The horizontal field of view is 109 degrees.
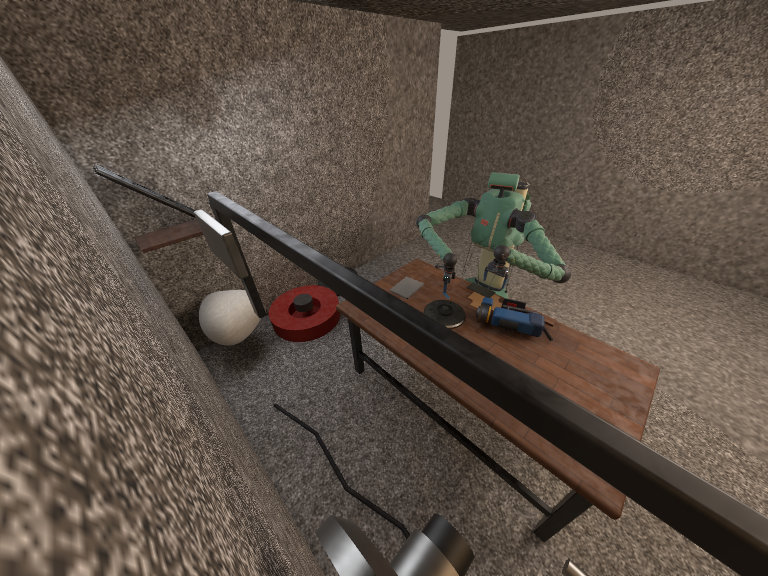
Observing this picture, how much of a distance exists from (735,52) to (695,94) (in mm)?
321

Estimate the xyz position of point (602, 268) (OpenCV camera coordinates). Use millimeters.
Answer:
(2695, -241, 3409)

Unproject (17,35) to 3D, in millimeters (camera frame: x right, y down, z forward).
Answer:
(-1706, -1175, 1286)

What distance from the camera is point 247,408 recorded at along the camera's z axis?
2064mm

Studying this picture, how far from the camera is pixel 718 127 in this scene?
8.657ft

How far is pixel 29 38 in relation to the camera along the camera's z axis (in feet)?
4.30

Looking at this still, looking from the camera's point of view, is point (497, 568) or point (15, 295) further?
point (497, 568)

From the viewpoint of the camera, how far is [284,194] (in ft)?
8.18

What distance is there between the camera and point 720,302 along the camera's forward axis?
285.0 cm

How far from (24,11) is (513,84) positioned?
4.35 m

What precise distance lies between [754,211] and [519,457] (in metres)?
3.45

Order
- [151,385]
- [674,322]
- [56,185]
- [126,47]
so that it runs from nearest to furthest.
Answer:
[151,385]
[56,185]
[126,47]
[674,322]

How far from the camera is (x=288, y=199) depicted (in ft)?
8.34

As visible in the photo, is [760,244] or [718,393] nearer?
[718,393]

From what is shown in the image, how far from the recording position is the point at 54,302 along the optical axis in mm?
237

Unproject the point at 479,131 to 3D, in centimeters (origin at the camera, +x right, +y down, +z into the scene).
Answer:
(145.5, -238.4, 421.0)

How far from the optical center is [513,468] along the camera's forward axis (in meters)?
1.70

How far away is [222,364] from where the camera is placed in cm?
239.8

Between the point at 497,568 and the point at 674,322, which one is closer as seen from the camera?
the point at 497,568

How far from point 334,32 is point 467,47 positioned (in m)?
2.57

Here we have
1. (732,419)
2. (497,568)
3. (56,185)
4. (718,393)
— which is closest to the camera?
(56,185)

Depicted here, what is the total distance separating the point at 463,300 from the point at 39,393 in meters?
1.87

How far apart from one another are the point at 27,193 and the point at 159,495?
1.368ft
